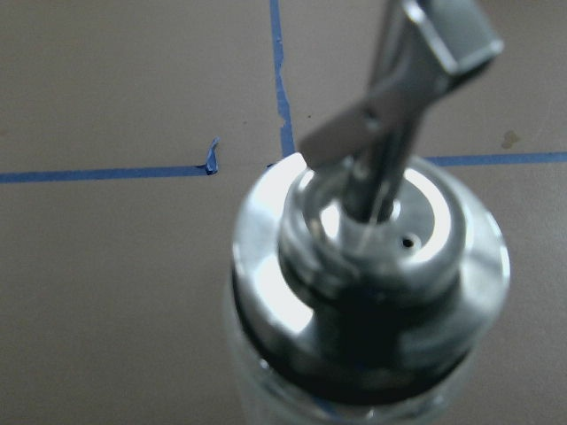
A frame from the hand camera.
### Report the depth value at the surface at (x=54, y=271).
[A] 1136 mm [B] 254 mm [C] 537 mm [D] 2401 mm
B

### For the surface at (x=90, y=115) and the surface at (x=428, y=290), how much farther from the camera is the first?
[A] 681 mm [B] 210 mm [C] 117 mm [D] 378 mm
B

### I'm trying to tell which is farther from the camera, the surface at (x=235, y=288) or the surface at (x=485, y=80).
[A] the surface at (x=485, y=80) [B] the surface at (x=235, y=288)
A

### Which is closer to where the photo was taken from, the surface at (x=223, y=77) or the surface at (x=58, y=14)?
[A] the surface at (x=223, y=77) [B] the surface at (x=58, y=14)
A

